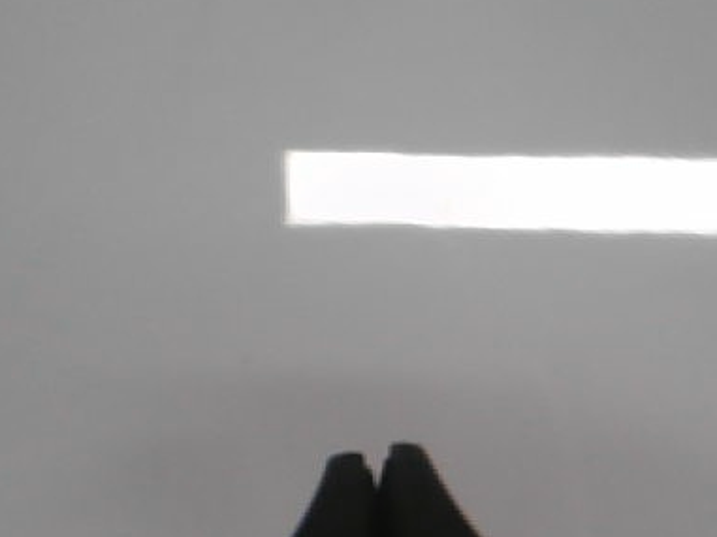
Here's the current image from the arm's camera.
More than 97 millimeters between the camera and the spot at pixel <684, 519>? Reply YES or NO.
YES.

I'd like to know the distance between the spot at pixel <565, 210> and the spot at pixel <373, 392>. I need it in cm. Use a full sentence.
In the real scene, the spot at pixel <565, 210> and the spot at pixel <373, 392> are separated by 5.7 centimeters, point to point.

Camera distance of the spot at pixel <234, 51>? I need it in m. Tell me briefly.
The spot at pixel <234, 51> sits 0.214 meters from the camera.

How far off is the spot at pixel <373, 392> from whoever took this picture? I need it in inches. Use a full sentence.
The range from the camera to the spot at pixel <373, 392> is 7.6 inches.

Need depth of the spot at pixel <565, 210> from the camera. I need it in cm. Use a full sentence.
The camera is separated from the spot at pixel <565, 210> by 19.9 centimeters.

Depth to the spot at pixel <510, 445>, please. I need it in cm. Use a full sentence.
From the lens, the spot at pixel <510, 445> is about 18.6 centimeters away.

